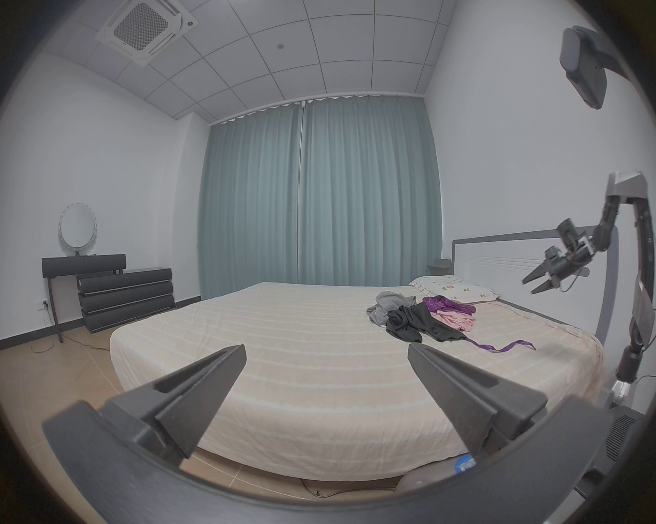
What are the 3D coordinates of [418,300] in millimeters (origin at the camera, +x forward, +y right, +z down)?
(1112, 617, 264)

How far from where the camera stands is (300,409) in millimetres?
310

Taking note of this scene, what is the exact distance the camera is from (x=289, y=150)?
2035mm

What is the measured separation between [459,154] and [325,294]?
180.9 centimetres

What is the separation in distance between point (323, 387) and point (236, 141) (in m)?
3.052

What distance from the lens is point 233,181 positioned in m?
2.171

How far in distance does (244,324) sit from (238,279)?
1.709 meters

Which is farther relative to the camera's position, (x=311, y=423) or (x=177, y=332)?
(x=177, y=332)

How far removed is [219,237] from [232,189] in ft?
2.320

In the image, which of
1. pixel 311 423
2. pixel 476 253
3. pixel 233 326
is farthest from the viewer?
pixel 476 253

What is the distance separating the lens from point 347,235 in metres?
1.996

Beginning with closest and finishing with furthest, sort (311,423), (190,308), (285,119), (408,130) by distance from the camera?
(311,423) → (190,308) → (408,130) → (285,119)

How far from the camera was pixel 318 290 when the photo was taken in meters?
1.515

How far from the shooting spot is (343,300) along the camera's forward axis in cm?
120.4

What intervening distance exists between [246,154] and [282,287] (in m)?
1.962

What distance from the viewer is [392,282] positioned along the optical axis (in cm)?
195.3

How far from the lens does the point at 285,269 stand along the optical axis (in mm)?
2120

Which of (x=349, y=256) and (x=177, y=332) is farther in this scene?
(x=349, y=256)

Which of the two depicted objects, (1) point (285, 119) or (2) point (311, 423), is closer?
(2) point (311, 423)

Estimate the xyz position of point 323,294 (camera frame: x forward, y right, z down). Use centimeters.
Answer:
(137.3, -3.4, 25.5)

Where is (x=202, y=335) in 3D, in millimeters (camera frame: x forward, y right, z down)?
(584, -499, 293)

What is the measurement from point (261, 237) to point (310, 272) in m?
0.762

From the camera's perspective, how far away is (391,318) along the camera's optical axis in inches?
28.15
